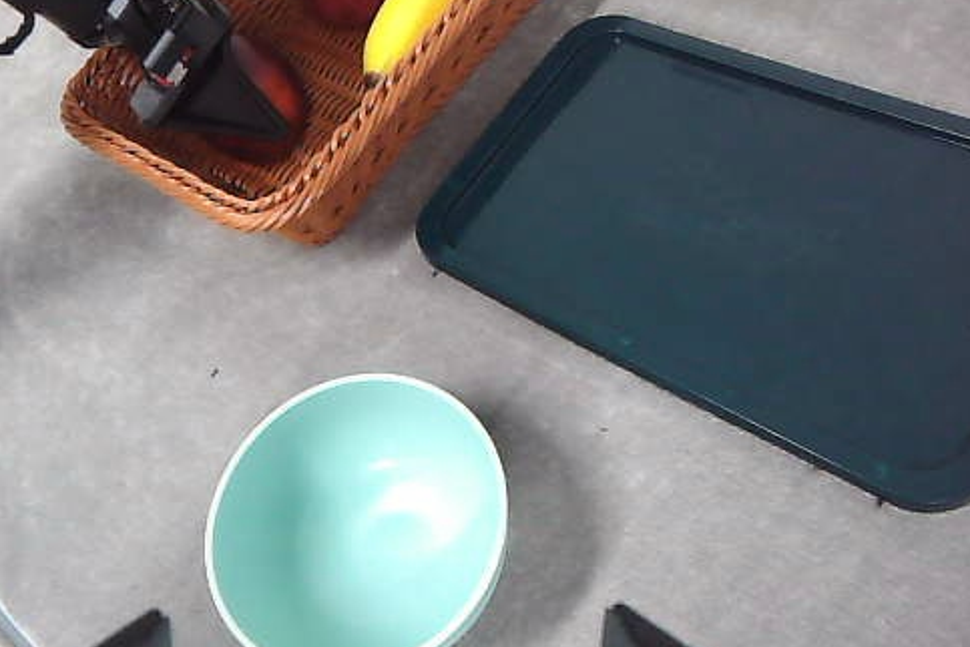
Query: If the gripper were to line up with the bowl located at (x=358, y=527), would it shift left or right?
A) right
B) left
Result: B
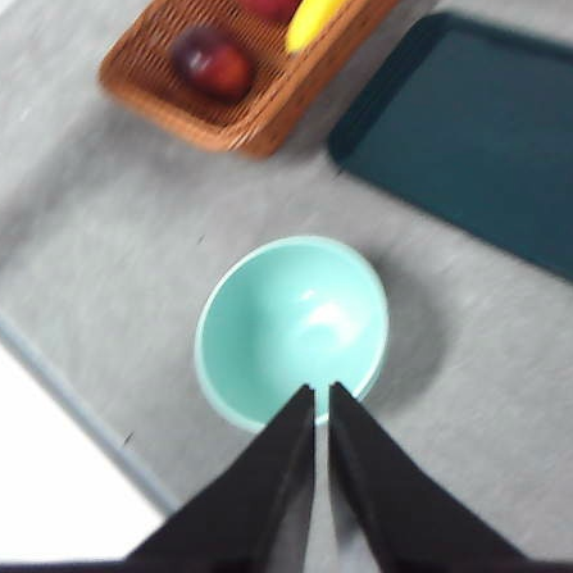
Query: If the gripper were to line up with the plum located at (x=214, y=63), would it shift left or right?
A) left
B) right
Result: A
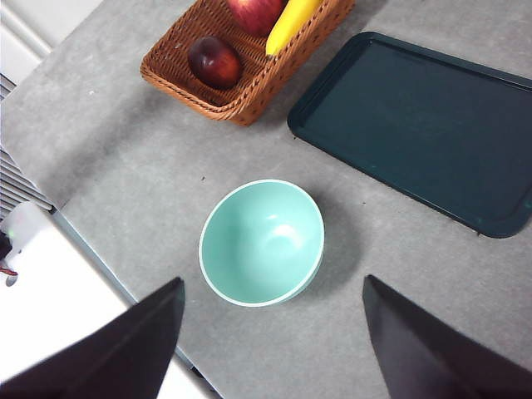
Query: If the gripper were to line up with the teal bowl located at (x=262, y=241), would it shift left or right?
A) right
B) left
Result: B
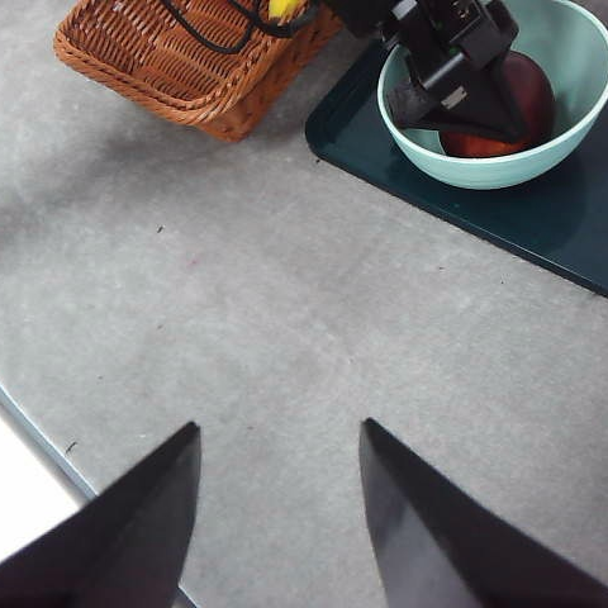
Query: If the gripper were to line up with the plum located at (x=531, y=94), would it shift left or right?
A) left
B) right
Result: B
